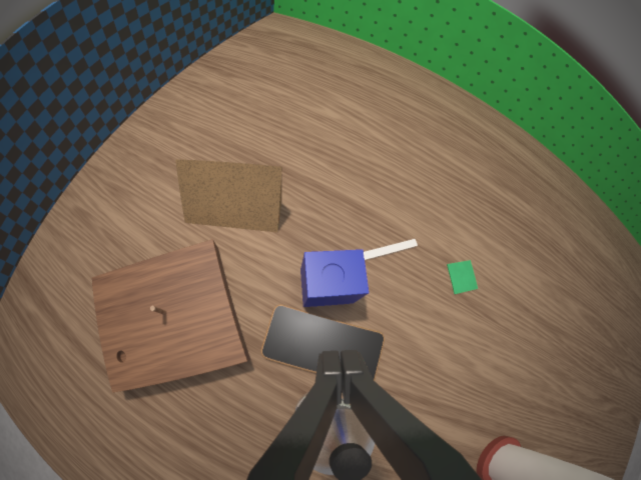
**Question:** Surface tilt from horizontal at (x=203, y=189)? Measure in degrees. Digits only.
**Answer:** 62

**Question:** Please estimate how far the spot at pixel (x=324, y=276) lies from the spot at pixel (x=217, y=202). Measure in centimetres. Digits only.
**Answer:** 18.3

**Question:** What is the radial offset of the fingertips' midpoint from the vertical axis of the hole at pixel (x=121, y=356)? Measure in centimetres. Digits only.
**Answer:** 24.0

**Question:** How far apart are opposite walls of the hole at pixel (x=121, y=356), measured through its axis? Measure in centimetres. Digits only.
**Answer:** 1.6

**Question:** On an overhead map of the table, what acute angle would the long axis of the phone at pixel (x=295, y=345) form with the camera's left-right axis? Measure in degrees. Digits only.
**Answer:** 15

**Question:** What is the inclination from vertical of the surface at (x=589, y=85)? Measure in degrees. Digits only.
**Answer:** 1

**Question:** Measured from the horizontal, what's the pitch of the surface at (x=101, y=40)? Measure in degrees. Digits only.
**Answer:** 90

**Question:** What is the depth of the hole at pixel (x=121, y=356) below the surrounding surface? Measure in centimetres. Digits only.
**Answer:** 1.0

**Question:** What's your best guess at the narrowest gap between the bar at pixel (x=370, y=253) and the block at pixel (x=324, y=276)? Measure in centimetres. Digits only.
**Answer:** 1.0

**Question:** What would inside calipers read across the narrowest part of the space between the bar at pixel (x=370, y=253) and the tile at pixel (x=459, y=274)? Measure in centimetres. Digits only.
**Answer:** 6.0

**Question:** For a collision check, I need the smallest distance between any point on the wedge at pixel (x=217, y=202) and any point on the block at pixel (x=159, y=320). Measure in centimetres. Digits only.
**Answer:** 3.4

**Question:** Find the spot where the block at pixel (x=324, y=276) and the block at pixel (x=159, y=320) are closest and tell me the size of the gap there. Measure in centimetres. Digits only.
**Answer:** 8.9

